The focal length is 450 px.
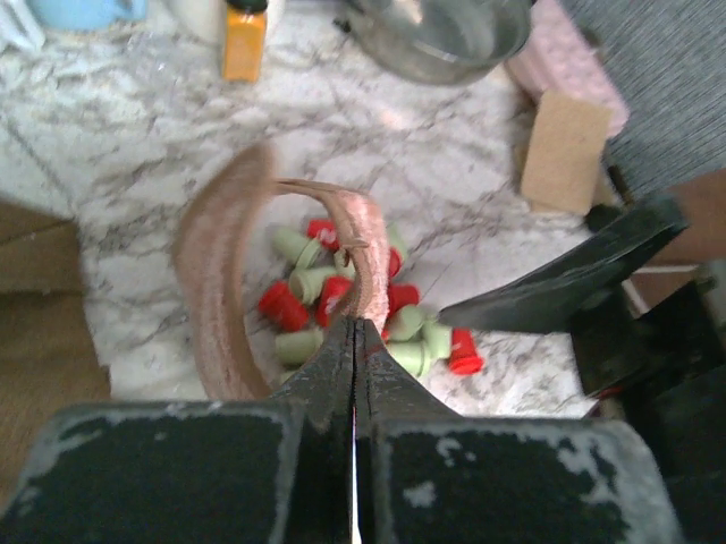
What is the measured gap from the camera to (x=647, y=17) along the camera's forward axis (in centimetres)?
64.2

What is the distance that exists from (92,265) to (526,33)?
596 millimetres

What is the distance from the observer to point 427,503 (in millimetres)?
30

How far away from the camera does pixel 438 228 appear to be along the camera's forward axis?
1.729ft

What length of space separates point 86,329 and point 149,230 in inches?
4.44

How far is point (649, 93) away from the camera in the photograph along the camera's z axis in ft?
2.177

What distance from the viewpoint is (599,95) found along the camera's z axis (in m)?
0.628

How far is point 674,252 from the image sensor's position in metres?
0.497

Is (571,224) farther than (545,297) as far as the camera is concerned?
Yes

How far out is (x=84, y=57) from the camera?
458 mm

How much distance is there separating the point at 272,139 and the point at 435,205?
0.670 feet

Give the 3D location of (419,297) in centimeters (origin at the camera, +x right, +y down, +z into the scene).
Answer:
(5.8, 2.4, 45.8)

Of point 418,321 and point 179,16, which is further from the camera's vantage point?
point 179,16

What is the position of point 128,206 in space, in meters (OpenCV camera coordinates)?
(-0.221, -0.063, 0.417)

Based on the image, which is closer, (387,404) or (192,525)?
(192,525)

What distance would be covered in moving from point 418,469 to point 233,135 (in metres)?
0.500

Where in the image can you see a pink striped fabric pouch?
(216, 295)

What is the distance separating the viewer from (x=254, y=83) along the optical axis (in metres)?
0.516
